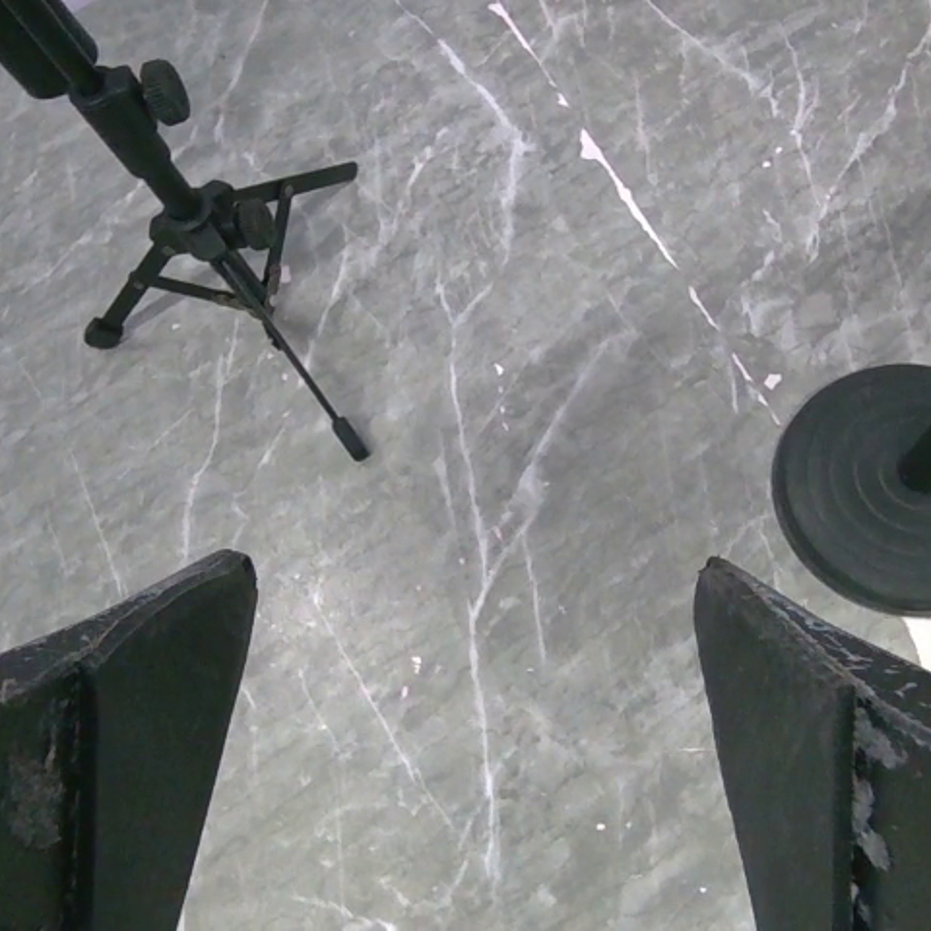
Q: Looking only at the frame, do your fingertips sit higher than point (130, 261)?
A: No.
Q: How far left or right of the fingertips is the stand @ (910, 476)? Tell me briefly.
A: Close to 6.6 in right.
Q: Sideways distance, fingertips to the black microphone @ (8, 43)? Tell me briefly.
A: Roughly 6.6 in left.
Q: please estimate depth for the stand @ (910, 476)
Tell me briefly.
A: Roughly 13.2 in from the viewpoint.
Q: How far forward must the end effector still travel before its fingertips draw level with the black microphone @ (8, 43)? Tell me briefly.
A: Roughly 8.4 in ahead of the tips.
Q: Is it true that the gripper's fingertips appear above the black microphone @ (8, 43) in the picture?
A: No.
